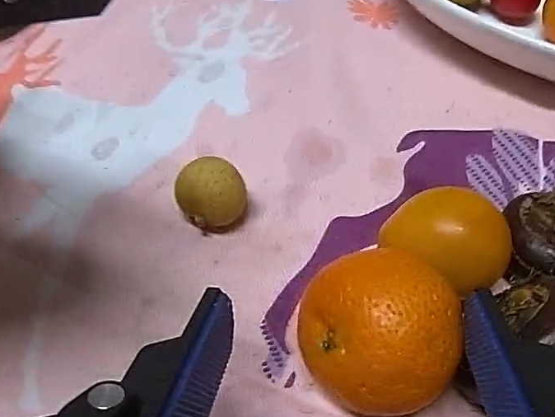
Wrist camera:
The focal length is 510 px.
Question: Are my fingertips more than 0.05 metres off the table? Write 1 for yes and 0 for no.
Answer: 0

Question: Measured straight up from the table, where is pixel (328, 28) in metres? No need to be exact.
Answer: 0.00

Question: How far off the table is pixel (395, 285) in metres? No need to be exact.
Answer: 0.04

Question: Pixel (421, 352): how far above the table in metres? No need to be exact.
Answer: 0.03

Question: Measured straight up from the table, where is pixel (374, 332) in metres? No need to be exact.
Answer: 0.04

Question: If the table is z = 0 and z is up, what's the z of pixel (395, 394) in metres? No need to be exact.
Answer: 0.03

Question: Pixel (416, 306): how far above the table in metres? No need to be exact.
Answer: 0.04

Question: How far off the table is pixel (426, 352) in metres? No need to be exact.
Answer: 0.03

